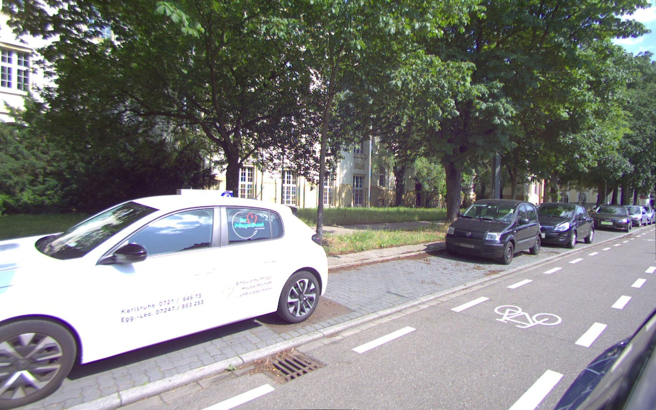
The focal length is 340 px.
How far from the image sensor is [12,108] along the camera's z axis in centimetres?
1913

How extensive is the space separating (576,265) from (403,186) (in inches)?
1065

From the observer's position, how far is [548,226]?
11.5 meters

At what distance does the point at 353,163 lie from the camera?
3460 centimetres

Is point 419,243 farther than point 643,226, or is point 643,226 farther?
point 643,226

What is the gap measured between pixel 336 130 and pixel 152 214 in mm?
12401

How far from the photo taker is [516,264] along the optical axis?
26.5 ft

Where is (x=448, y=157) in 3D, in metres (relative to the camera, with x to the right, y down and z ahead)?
(5.14, -1.72, 13.95)

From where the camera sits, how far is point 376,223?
1606cm

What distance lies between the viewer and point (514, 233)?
849 cm

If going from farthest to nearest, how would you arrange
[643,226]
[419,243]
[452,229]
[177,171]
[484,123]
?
[643,226]
[177,171]
[484,123]
[419,243]
[452,229]

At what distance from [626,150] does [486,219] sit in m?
26.8

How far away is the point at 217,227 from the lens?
3.46 m

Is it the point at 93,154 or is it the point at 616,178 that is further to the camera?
the point at 616,178

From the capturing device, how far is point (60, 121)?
11.2 meters

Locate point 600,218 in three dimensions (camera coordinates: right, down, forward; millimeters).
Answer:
(15664, 944, 19199)

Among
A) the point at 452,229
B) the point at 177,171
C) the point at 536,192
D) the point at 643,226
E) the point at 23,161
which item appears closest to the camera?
the point at 452,229

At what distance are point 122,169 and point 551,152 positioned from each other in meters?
23.3

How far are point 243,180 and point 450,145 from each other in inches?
690

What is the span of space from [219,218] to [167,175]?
53.7 ft

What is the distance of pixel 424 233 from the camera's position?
1227cm

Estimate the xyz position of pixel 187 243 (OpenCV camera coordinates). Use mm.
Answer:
(-1330, 400, 3309)

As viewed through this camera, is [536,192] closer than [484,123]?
No
